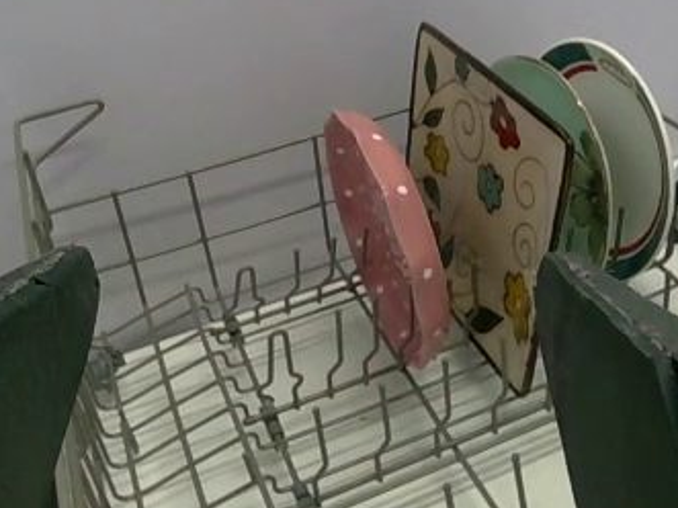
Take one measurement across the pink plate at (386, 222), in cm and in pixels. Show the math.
True size: about 17.7 cm
Edges: (348, 112), (430, 358)
Size in the image = sqrt((430 - 348)^2 + (358 - 112)^2) = 259 px
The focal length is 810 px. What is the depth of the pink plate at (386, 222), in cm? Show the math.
Distance = focal length * true size / size in the image = 810 * 17.7 / 259 = 55.4 cm
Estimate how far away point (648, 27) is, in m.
0.789
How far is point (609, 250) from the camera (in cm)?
60.0
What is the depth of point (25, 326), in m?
0.118
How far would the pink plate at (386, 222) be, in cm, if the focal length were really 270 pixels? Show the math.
Distance = focal length * true size / size in the image = 270 * 17.7 / 259 = 18.5 cm
